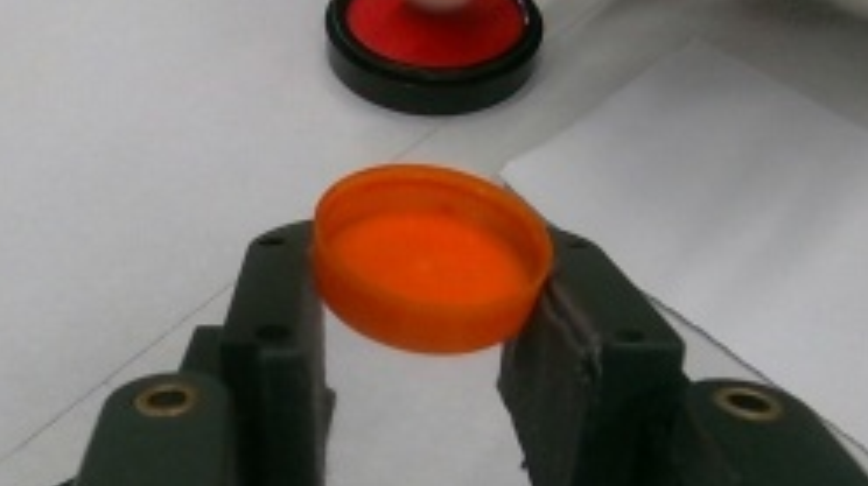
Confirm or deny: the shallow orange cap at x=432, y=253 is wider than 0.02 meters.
yes
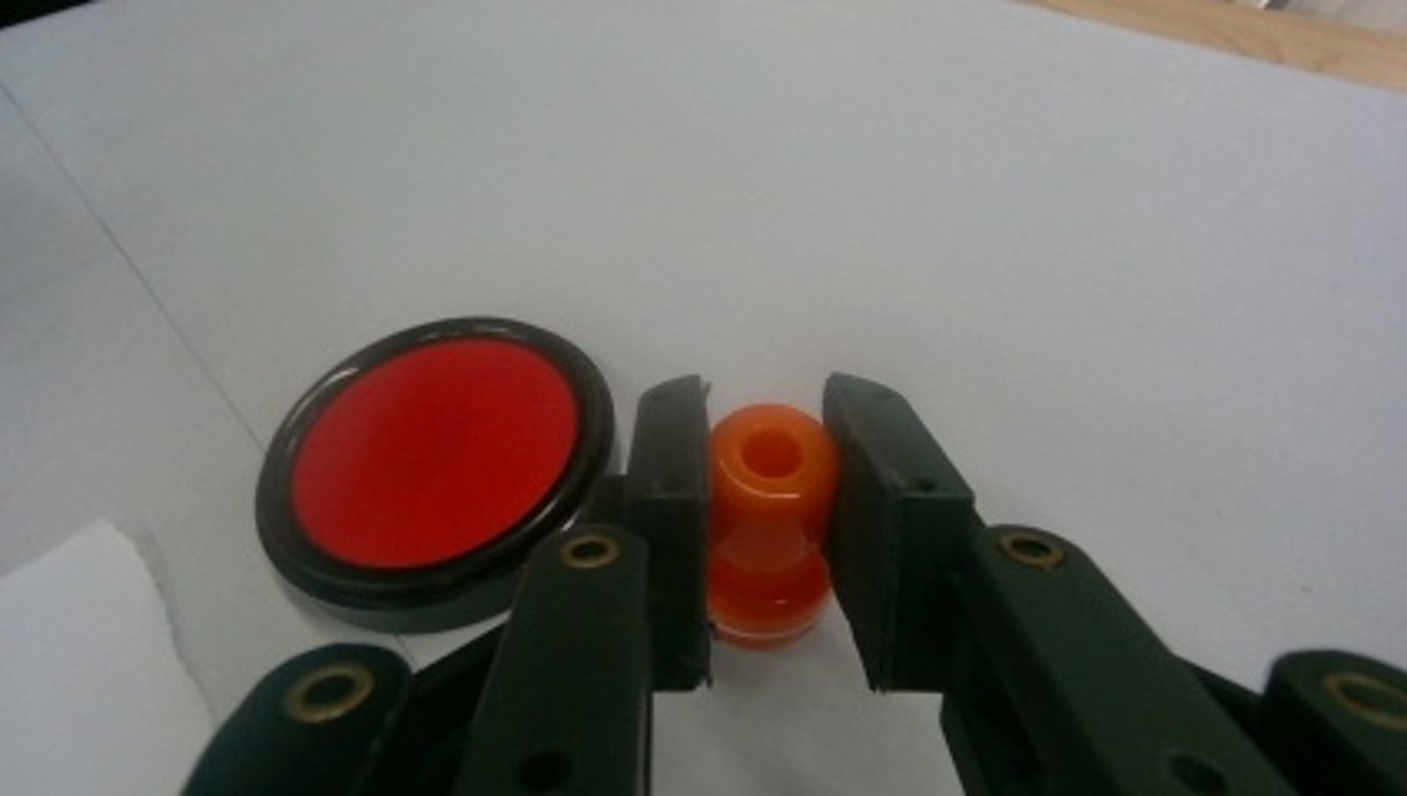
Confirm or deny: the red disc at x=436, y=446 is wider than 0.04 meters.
yes
